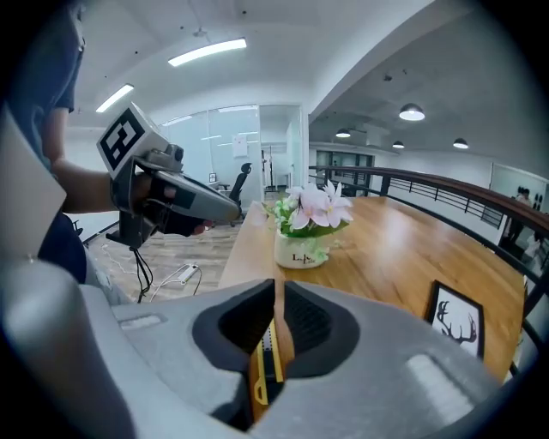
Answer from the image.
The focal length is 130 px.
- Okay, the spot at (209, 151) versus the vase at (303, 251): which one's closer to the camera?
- the vase at (303, 251)
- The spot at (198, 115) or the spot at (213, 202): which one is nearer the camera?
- the spot at (213, 202)
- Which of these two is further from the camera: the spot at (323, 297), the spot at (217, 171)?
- the spot at (217, 171)
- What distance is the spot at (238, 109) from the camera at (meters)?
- around 2.33 m
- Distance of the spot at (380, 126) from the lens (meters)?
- around 3.74 m
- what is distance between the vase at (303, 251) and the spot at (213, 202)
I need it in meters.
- around 0.20 m
